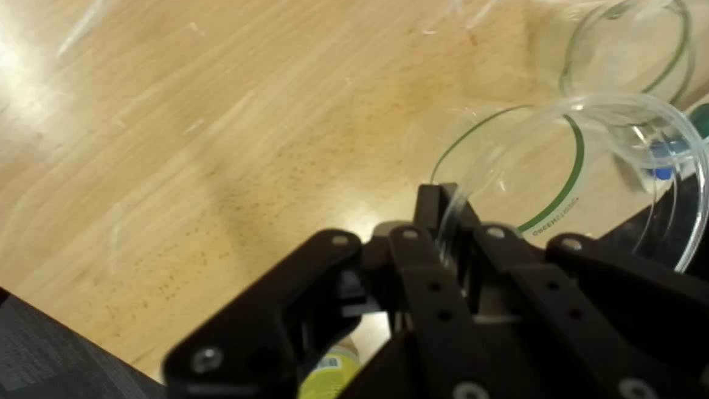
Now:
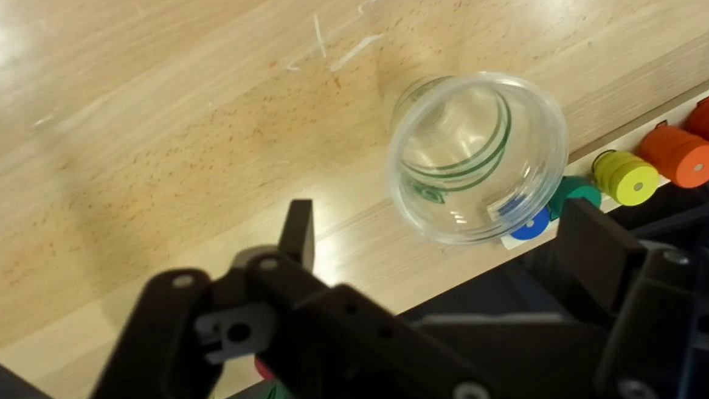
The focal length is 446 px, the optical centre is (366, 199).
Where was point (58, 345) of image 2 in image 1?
hidden
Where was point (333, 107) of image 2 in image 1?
[470, 68]
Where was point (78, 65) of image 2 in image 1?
[225, 63]
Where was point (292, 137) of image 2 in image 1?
[430, 107]
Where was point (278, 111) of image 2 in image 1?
[415, 80]
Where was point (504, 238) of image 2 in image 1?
[646, 180]
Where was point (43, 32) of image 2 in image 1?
[192, 34]
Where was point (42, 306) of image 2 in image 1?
[196, 318]
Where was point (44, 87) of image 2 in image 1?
[193, 91]
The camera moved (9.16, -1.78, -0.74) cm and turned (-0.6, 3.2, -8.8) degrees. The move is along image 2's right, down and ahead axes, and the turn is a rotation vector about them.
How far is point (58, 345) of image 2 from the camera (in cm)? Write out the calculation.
In image 1: hidden, so can't triangulate
Depth ≈ 38.5 cm
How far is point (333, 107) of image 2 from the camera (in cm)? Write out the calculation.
In image 1: (470, 68)
Lens distortion: small
Corrected for the turn = (470, 68) rotated by (0.6, -3.2, 8.8) degrees = (463, 80)
Disparity in x = 463 - 333 = 130 px
Pixels from centre = 463 - 366 = 97 px
Depth = (focal length · move right - pixels from centre · move ahead) / disparity = (446 · 9.16 - 97 · (-0.74)) / 130 = (4085.36 - (-71.78)) / 130 = 4157.14 / 130 = 32.0 cm
